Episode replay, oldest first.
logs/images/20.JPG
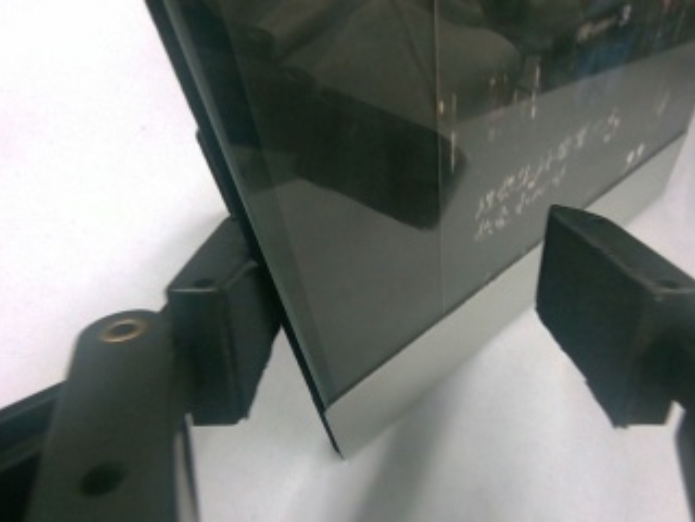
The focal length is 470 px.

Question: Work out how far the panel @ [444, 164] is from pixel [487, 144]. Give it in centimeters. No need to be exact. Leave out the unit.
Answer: 1

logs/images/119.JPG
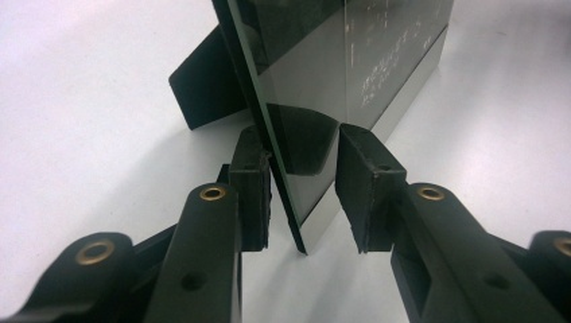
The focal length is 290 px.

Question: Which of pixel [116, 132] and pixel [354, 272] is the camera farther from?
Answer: pixel [116, 132]

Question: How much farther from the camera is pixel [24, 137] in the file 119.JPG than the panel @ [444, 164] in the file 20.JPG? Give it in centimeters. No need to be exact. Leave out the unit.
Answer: 8

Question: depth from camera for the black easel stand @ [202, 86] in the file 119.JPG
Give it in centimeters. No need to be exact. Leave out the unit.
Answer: 15

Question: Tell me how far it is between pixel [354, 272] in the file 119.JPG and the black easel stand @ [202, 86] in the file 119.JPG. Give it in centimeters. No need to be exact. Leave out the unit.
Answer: 12

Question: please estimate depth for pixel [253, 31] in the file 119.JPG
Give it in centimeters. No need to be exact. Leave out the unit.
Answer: 6

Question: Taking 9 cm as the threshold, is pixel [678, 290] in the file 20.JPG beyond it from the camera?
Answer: Nope.

